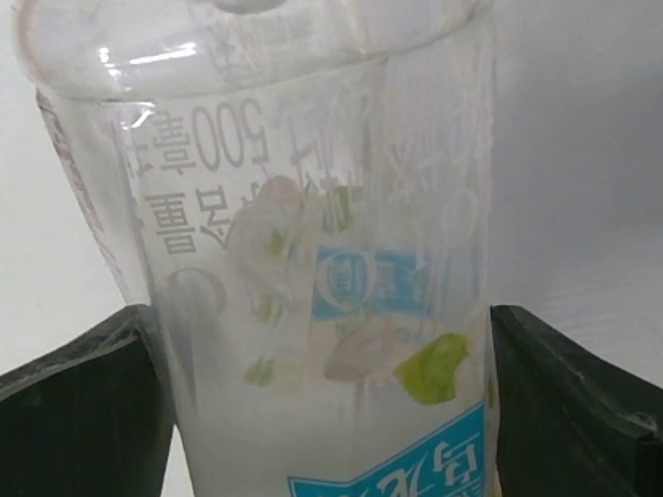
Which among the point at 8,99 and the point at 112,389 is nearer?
the point at 112,389

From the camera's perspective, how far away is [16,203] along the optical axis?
0.23 metres

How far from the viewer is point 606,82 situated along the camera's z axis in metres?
0.16

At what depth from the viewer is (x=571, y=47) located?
16.0 cm

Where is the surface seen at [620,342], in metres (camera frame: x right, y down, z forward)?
(0.079, 0.026, 0.188)

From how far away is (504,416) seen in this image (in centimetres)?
12.8

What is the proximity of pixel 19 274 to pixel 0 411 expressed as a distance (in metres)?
0.18

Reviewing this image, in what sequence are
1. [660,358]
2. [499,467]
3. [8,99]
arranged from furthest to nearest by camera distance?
[8,99] → [660,358] → [499,467]

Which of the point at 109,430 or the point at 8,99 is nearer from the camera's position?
the point at 109,430

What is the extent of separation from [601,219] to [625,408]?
9.8cm

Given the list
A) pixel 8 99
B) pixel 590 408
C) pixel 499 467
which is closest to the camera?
pixel 590 408

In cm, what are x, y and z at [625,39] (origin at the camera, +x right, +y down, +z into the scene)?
(6.8, -4.8, 15.6)

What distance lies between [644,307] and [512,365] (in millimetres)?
79

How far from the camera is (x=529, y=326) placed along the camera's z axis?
0.406 feet

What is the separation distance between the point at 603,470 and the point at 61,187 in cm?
19.3

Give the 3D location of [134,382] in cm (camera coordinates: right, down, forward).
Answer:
(-3.2, 2.2, 11.3)

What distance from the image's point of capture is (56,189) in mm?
227

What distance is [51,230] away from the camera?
0.771ft

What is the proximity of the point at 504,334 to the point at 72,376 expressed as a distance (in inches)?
2.95

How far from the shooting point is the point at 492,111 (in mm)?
172

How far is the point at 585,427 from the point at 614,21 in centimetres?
10.7

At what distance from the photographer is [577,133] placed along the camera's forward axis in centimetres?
16.8

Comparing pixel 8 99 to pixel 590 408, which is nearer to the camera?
pixel 590 408
